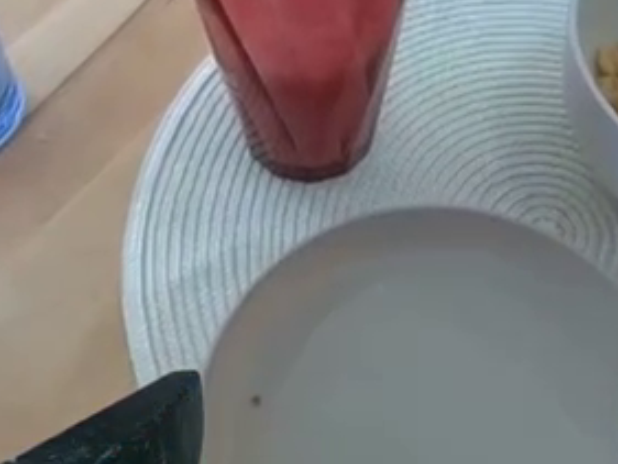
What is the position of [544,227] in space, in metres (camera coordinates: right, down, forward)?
(0.106, -0.002, 0.315)

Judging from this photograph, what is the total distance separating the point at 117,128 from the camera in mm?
350

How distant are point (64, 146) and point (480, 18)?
21.7 centimetres

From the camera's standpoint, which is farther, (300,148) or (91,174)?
(91,174)

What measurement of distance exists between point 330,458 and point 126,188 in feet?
0.509

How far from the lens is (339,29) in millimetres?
237

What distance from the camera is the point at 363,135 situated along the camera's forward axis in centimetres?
31.5

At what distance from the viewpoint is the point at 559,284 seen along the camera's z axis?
292 mm

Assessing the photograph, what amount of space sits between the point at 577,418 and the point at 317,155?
5.98 inches

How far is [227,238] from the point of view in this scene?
1.044 ft

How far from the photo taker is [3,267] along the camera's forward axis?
318mm

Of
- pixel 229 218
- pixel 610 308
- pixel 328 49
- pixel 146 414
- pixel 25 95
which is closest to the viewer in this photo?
pixel 146 414

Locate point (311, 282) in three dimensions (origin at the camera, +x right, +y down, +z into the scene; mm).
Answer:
(1, 21, 298)

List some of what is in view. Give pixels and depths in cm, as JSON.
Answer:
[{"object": "dish", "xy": [436, 403], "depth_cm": 27.7}]

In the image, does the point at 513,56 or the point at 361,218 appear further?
the point at 513,56

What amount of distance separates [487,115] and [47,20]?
0.755 ft

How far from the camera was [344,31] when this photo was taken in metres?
0.239

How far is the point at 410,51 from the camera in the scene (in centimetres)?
36.3
